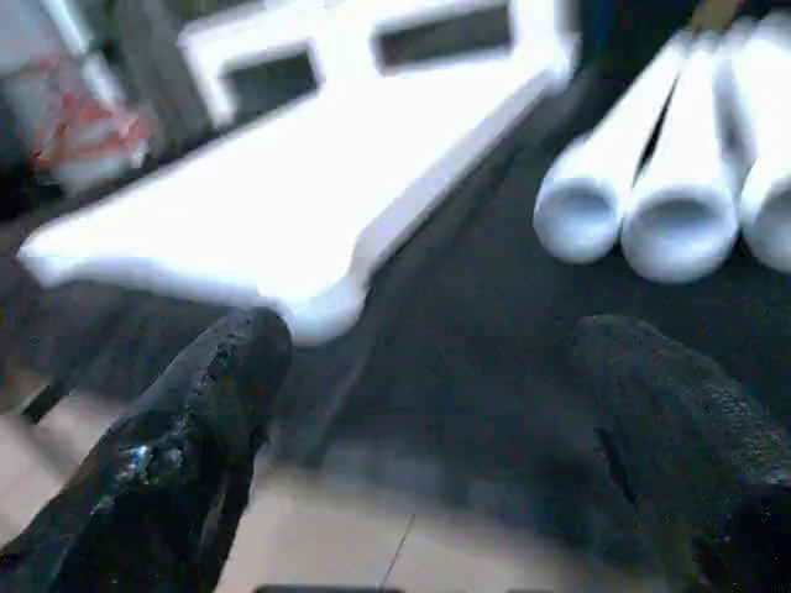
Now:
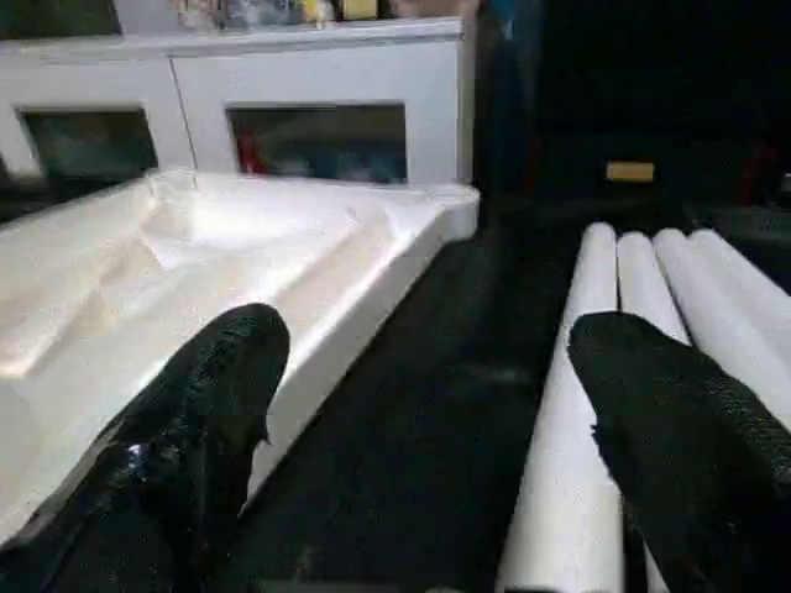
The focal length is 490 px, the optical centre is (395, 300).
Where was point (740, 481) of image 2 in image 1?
on the gripper
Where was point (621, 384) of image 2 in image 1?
on the gripper
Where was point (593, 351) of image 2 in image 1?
on the gripper
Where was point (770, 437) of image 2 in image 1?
on the gripper
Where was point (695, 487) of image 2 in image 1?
on the gripper
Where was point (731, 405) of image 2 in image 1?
on the gripper
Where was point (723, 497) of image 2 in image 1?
on the gripper
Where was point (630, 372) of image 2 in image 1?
on the gripper
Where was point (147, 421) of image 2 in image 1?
on the gripper
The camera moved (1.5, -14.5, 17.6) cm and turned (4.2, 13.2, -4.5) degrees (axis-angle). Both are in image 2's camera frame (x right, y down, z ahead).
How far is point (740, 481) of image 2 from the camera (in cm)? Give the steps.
Match in image 1: it moves with the camera, so can't triangulate
Depth ≈ 5.8 cm
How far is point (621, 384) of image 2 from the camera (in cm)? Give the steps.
Match in image 1: it moves with the camera, so can't triangulate
Depth ≈ 7.9 cm
